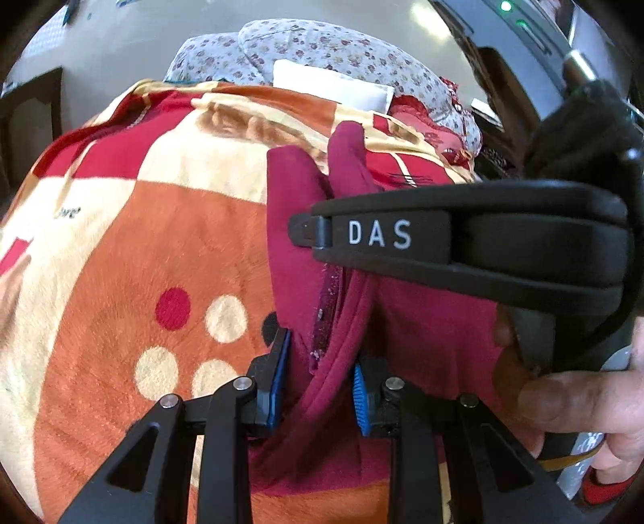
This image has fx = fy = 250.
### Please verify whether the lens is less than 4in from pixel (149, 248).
No

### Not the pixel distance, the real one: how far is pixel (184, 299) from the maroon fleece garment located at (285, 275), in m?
Roughly 0.097m

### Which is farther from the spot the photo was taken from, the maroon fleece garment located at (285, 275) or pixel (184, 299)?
Pixel (184, 299)

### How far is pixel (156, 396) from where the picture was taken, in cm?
Roughly 11.5cm

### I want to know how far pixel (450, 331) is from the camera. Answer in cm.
Roughly 18.5cm

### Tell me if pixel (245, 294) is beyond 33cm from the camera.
No

